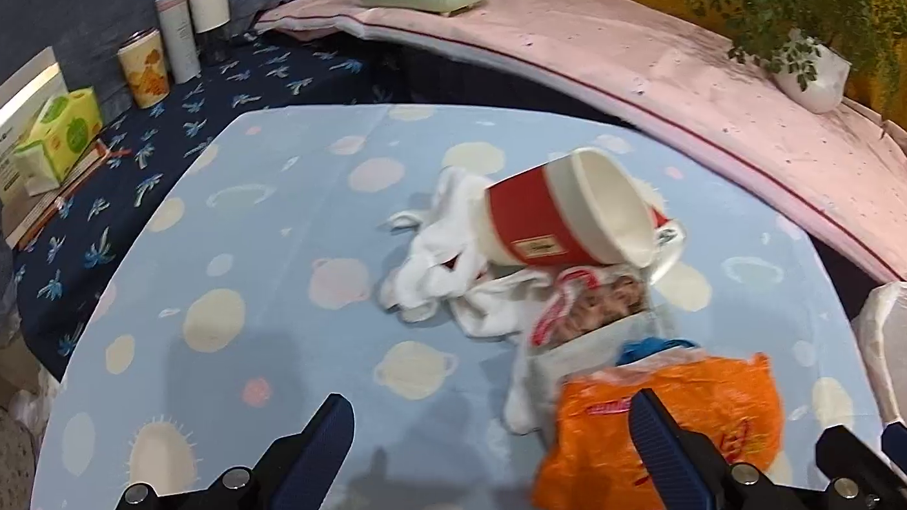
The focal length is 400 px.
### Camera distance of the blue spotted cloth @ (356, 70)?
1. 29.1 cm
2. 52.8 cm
2.

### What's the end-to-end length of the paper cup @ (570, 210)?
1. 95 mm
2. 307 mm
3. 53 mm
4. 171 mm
1.

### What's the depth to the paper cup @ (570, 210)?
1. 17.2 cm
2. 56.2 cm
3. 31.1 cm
1.

